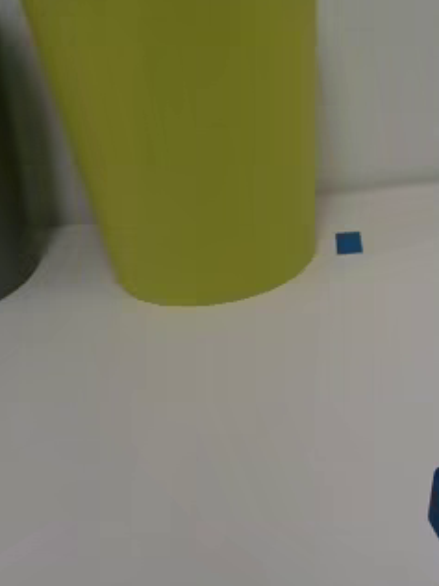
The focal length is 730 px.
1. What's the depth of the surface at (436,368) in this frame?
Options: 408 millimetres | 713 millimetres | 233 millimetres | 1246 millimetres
408 millimetres
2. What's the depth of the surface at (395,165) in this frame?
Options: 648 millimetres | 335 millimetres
648 millimetres
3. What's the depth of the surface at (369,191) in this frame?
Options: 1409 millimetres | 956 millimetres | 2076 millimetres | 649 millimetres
649 millimetres
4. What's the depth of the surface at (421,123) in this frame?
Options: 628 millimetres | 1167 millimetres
628 millimetres
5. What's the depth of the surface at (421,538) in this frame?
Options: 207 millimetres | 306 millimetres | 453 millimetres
306 millimetres
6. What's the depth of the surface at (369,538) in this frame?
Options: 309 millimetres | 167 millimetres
309 millimetres
